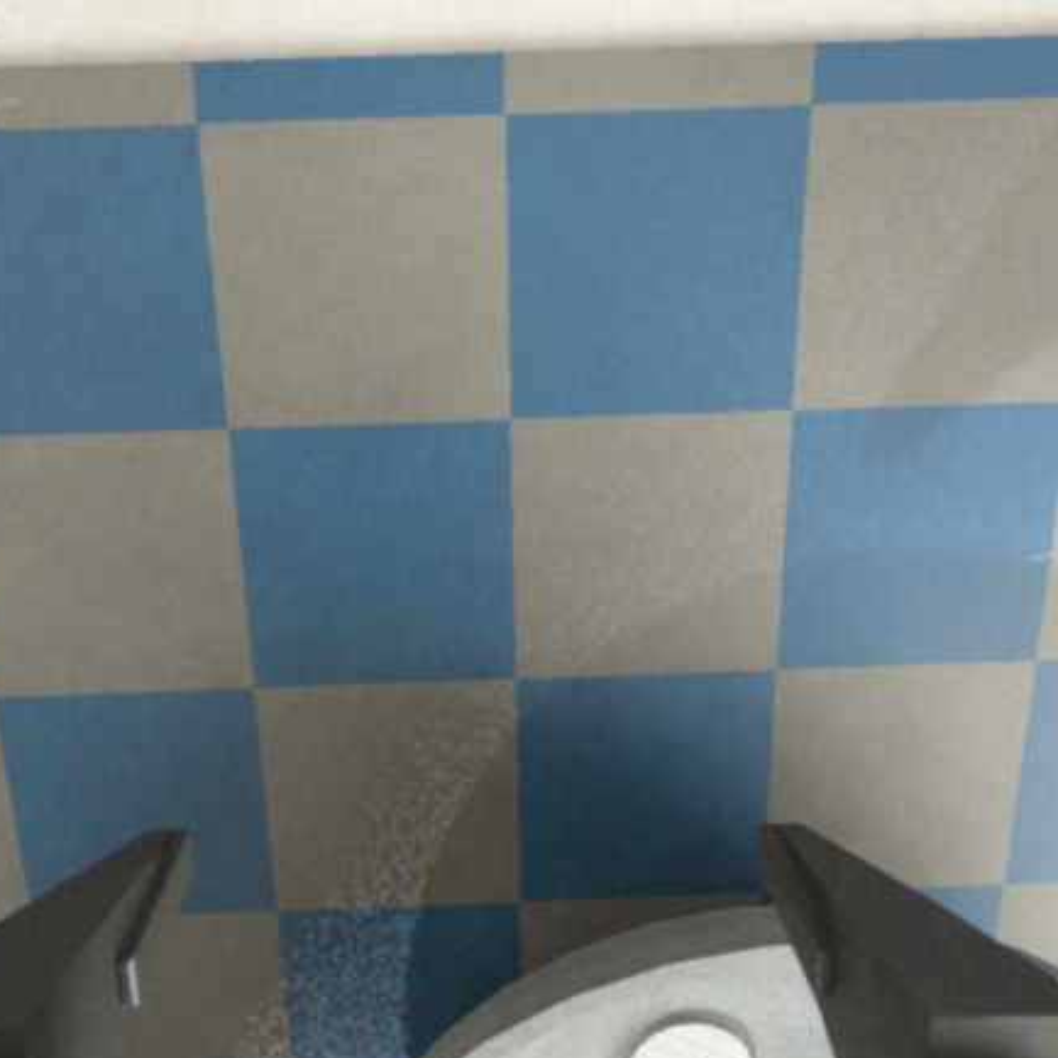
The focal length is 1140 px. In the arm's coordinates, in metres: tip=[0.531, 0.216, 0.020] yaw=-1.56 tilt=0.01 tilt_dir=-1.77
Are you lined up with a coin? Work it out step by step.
Coin: at (682, 1054)
Going straight down, the gripper lands at: (469, 697)
Gap right in the picture ≈ 0.033 m
Gap up in the picture ≈ -0.059 m
Picture right, in the arm's axes = (cos(yaw), sin(yaw)) = (cos(-1.56), sin(-1.56)) = (0.011, -1.000)
Picture up, in the arm's axes = (-sin(yaw), cos(yaw)) = (1.000, 0.011)
Move = gap right × picture right + gap up × picture up = 0.033 × (0.011, -1.000) + (-0.059) × (1.000, 0.011) = (-0.059, -0.034) m
Target = tip + move = (0.531, 0.216) + (-0.059, -0.034) = (0.472, 0.182) m
Length of the move = √((-0.059)² + (-0.034)²) = 0.068 m
Lined up (within 0.02 m)? 0.068 ≥ 0.02, so no
